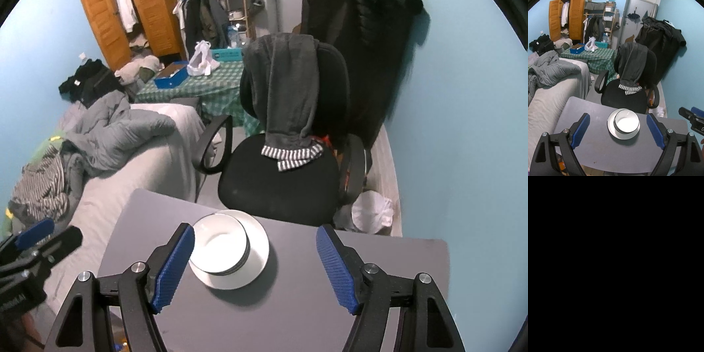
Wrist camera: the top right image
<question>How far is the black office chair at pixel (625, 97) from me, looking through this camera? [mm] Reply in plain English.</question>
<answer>The distance between the lens and the black office chair at pixel (625, 97) is 833 millimeters.</answer>
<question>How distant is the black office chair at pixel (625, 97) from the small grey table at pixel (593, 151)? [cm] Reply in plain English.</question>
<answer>Going straight from the small grey table at pixel (593, 151) to the black office chair at pixel (625, 97) covers 59.8 centimeters.</answer>
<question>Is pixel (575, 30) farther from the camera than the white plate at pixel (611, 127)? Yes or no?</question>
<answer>Yes.</answer>
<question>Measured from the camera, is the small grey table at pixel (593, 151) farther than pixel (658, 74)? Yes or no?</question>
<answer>No.</answer>
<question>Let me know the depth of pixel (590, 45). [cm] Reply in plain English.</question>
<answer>Pixel (590, 45) sits 151.5 centimeters from the camera.</answer>
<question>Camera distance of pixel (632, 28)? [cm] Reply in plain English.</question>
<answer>From where the picture was taken, pixel (632, 28) is about 214.2 centimeters away.</answer>
